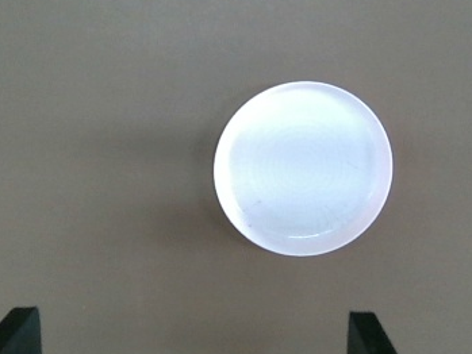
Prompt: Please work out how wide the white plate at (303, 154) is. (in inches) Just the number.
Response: 7.2

